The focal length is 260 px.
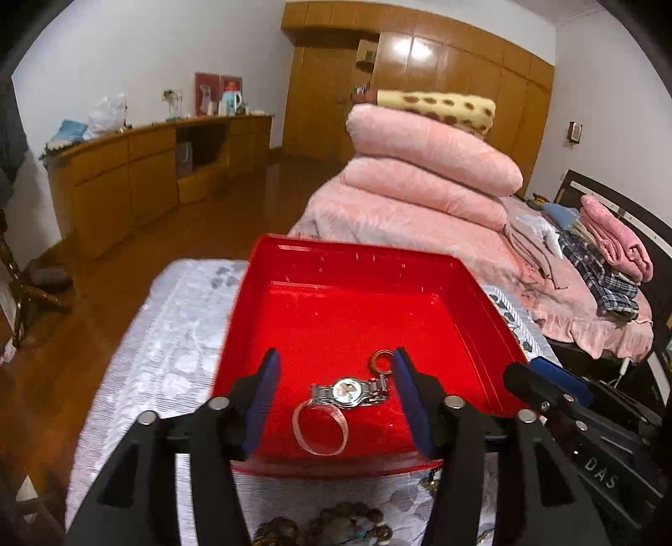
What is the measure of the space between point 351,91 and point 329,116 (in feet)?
1.584

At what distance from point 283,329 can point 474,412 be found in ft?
0.726

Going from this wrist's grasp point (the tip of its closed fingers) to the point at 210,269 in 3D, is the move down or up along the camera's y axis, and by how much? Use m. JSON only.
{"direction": "up", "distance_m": 0.056}

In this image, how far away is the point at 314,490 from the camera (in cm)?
14.1

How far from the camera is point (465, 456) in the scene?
50mm

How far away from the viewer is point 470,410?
2.69 inches

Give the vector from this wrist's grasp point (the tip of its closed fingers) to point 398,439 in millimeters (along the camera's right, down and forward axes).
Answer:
(51, 92, 51)

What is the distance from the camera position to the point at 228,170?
185.9 cm

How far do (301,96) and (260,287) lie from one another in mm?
3888

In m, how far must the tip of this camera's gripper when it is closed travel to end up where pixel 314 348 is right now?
0.125

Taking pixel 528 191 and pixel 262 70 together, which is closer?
pixel 262 70

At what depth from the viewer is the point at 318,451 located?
167mm

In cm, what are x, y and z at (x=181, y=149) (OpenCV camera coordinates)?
(-104.0, -91.7, 133.1)

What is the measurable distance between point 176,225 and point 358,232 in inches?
49.38

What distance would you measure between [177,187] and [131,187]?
401 mm

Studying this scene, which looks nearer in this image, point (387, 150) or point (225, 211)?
point (387, 150)

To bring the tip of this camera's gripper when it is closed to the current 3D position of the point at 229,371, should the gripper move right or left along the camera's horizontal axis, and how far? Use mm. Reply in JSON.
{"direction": "left", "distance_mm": 72}

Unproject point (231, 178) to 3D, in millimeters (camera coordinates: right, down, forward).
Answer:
(-904, -926, 1956)

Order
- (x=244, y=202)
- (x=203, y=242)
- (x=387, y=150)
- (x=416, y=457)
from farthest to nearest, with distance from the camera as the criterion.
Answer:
(x=244, y=202) → (x=203, y=242) → (x=387, y=150) → (x=416, y=457)

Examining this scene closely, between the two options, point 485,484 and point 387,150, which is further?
point 387,150

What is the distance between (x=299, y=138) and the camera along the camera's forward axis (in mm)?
3370

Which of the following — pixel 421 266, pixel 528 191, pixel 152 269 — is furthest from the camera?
pixel 528 191

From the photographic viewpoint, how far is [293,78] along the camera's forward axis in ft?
9.319

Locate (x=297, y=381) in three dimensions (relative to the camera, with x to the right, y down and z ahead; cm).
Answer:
(-3.4, 8.6, 21.8)

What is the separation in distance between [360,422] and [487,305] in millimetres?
178

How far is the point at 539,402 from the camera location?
0.093 metres

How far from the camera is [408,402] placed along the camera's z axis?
89mm
